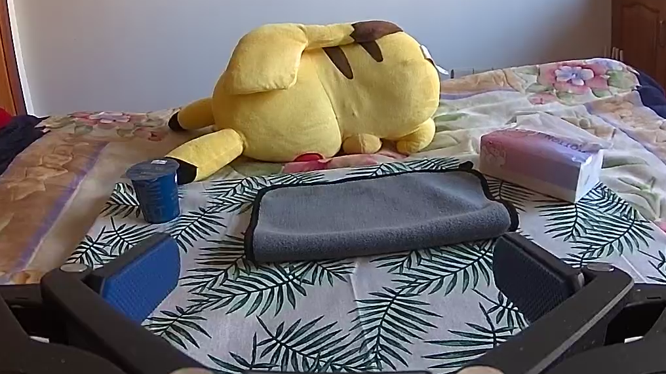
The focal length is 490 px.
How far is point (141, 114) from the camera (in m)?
1.047
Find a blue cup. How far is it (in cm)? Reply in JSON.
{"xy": [155, 190], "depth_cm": 56.0}
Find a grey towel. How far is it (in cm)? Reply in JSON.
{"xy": [373, 214], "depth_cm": 55.9}
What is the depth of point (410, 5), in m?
1.794
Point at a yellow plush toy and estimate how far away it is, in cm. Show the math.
Location: (328, 90)
Edge pixels: (293, 23), (309, 157)
Size in pixels = √((309 − 293)² + (157 − 23)²) = 135 px
Real size ≈ 22.2 cm
Depth = focal length × real size ÷ size in pixels = 490 × 22.2 ÷ 135 = 80.6 cm
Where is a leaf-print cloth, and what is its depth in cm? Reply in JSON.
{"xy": [308, 318], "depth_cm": 40.3}
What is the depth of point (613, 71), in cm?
106.5
